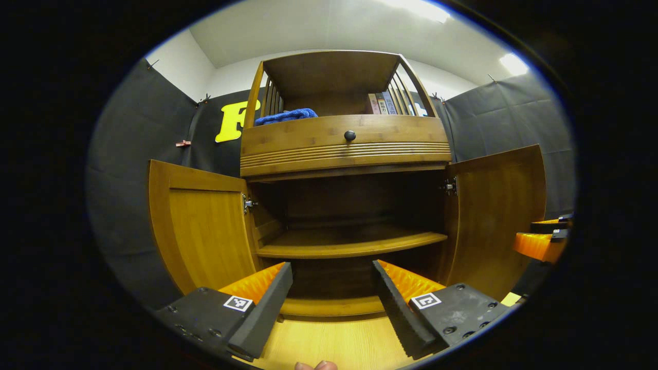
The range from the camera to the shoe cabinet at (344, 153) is 14.3in.
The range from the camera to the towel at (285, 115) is 16.6in.
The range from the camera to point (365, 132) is 14.3in.
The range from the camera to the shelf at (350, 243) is 17.2in.
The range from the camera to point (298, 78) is 23.5in.
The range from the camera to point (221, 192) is 10.6in.
